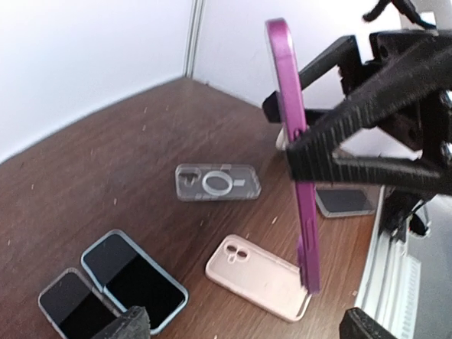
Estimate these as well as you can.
### If this image were rotated a full 360 degrees, on which side of the magenta phone at (290, 96) would the black phone at (76, 311) be, left or right?
left

### To crop the black phone at (76, 311) out of the photo while keeping the magenta phone at (290, 96), which edge should you trim from: bottom or top?
bottom

### Would the magenta phone at (290, 96) need a longer hook than the black phone at (76, 311) to pull it in to the camera?
no

### If the photo is flipped horizontally, on which side of the magenta phone at (290, 96) would the black phone at (76, 311) appear: left or right?
right

